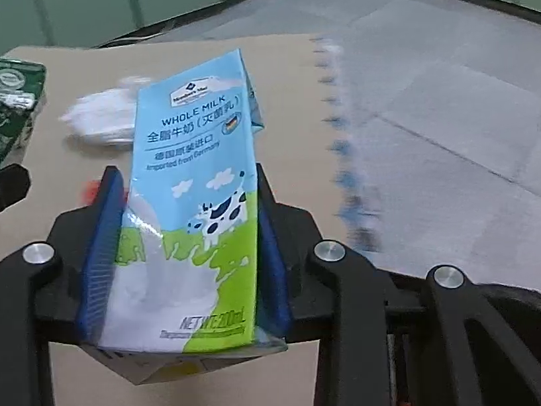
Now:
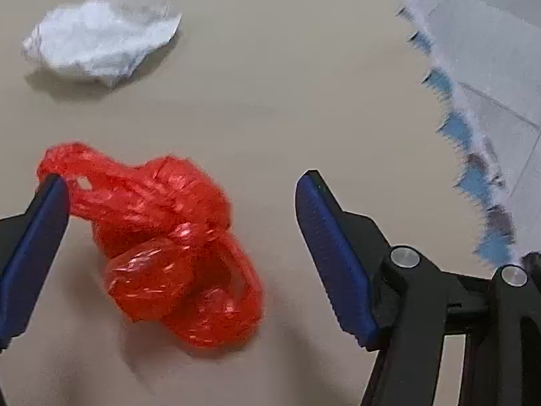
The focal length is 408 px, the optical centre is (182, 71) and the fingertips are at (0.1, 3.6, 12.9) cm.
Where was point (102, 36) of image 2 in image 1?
[119, 116]
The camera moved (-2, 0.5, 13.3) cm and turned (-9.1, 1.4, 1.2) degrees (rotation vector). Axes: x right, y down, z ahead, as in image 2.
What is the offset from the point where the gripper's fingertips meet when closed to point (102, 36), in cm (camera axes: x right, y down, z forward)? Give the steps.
Match in image 1: (119, 116)
Lens distortion: too large to triangulate
Depth by eye ≈ 26.9 cm
Right of the camera ≈ -5.4 cm
Down from the camera ≈ -2.4 cm
Offset = (right, down, depth) - fingertips = (-5.4, -2.4, 26.9) - (0.1, 3.6, 12.9) = (-5.5, -6.0, 14.0) cm
Would the fingertips close on that exact spot? no
